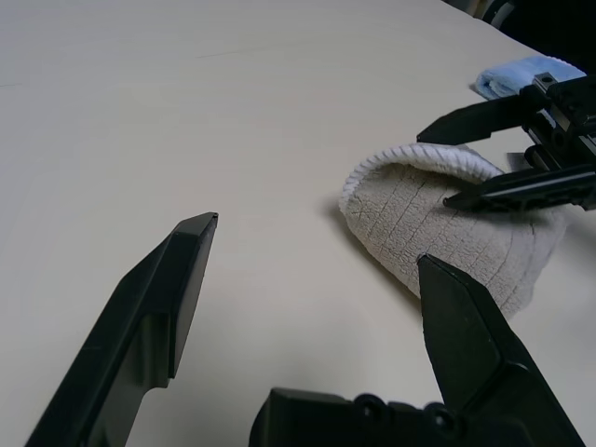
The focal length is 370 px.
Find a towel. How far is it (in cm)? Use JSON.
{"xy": [394, 193], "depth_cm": 22.3}
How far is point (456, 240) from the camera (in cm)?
20.6
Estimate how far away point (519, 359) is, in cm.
7.9
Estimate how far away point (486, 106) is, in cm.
24.2
